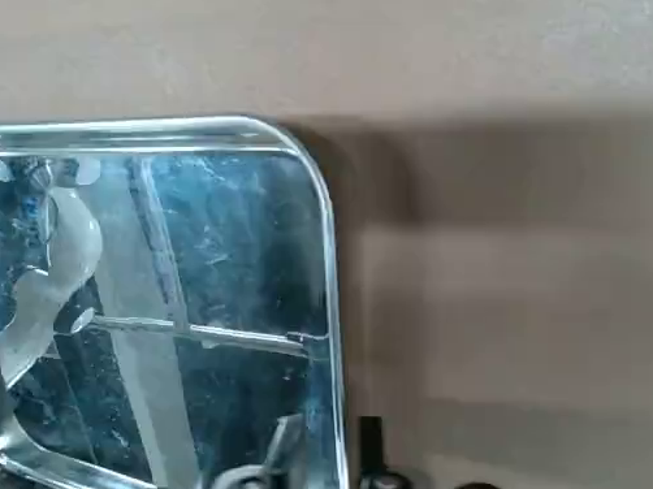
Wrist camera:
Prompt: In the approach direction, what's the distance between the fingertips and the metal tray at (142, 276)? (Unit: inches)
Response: 1.8 in ahead.

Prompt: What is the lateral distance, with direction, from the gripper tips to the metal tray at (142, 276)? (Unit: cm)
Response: 7.7 cm left or so.

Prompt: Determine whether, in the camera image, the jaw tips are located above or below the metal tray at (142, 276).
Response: In the camera image, the jaw tips are below the metal tray at (142, 276).

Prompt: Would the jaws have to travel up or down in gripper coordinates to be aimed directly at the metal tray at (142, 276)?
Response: Move the gripper up.

